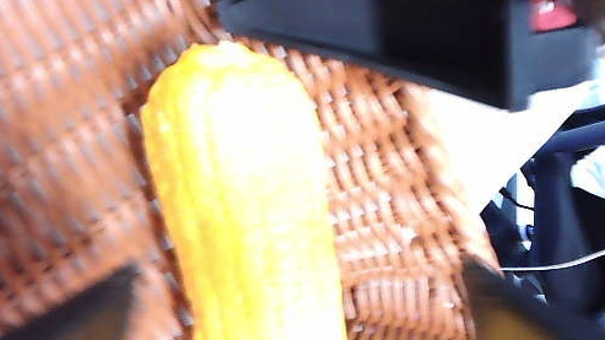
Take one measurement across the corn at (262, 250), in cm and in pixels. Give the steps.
True size ≈ 5.2 cm
Edges: (179, 264), (333, 239)
Apparent size = √((333 − 179)² + (264 − 239)²) = 156 px
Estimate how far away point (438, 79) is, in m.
0.163
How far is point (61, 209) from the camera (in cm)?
18.8
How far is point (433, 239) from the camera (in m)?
0.219
